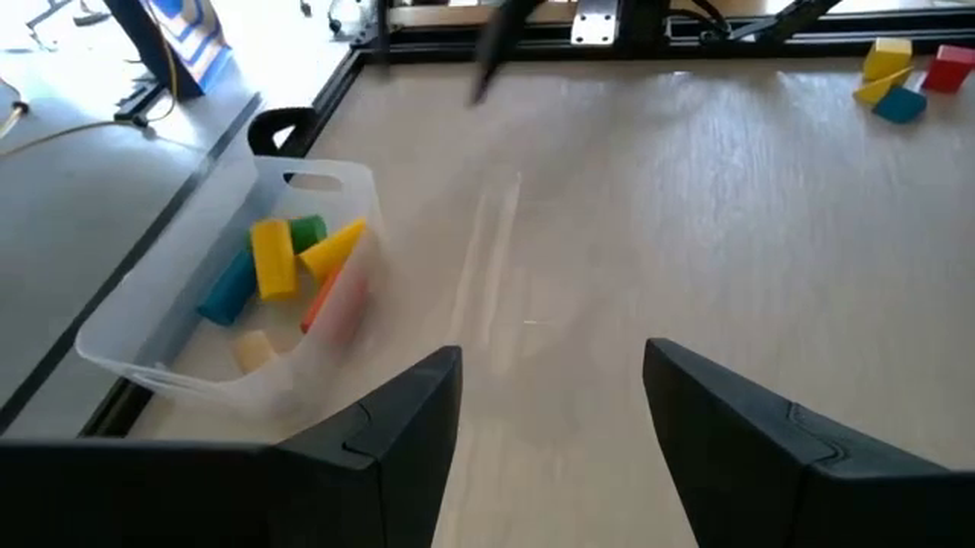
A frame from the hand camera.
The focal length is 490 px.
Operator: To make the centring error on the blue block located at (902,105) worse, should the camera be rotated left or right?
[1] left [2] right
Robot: [1]
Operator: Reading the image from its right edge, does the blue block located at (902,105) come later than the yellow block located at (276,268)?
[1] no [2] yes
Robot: [1]
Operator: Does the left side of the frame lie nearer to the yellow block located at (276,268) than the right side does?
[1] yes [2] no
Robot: [1]
